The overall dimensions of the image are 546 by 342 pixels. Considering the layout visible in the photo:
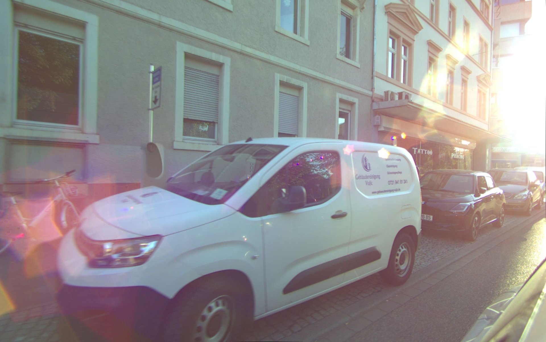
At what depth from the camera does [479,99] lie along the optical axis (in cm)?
2064

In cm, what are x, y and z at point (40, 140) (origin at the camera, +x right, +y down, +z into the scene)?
(-391, -44, 482)

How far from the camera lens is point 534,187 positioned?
1012 cm

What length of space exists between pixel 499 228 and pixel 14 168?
10.6 m

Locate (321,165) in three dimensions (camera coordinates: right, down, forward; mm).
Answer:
(575, -24, 3130)

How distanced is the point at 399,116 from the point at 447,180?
18.1 ft

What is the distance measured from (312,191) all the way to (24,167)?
4851 mm

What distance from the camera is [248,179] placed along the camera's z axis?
2.37 metres

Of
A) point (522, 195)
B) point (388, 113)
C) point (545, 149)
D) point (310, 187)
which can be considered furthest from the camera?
point (545, 149)

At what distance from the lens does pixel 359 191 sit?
3.09m

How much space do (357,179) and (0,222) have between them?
483 centimetres

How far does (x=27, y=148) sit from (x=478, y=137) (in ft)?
81.9

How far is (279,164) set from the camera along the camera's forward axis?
250cm

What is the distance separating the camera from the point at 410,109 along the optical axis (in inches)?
452

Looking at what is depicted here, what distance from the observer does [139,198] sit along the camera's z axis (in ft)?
7.89

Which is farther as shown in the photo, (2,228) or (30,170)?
(30,170)

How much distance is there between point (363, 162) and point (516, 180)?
10.8 m

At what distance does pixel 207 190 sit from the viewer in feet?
8.11

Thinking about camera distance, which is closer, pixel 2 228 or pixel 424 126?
pixel 2 228

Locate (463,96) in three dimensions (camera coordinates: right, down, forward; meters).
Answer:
(12.69, -4.48, 18.48)

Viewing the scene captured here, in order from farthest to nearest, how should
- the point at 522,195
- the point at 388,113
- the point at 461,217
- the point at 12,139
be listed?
the point at 388,113 → the point at 522,195 → the point at 461,217 → the point at 12,139

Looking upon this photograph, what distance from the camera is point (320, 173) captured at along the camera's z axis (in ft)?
10.2

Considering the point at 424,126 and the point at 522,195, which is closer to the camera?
the point at 522,195
